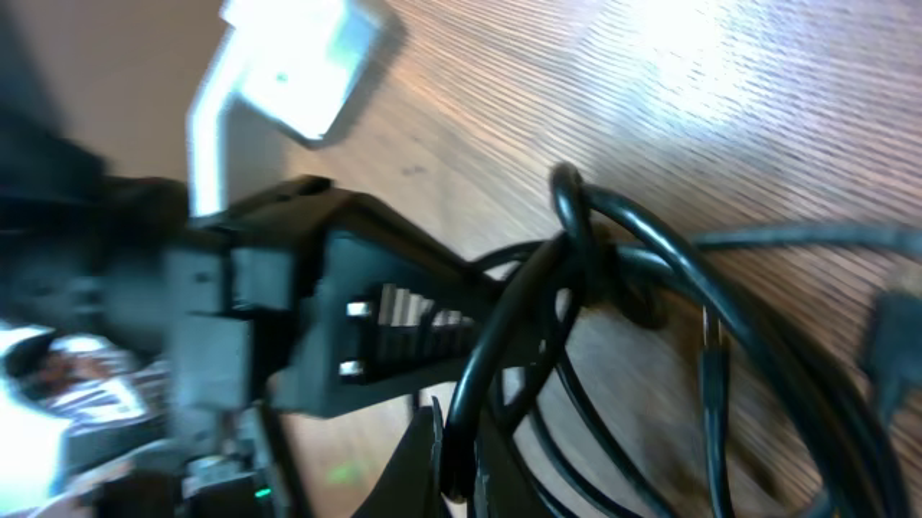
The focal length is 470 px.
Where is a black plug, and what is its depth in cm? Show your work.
Location: (891, 354)
Endpoints: (890, 285), (890, 422)
Size in the image = 422 - 285 = 137 px
Actual size: about 3.6 cm
Depth = focal length * actual size / size in the image = 470 * 3.6 / 137 = 12.4 cm
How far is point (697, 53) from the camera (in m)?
0.165
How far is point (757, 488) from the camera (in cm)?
14.5
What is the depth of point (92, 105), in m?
0.625
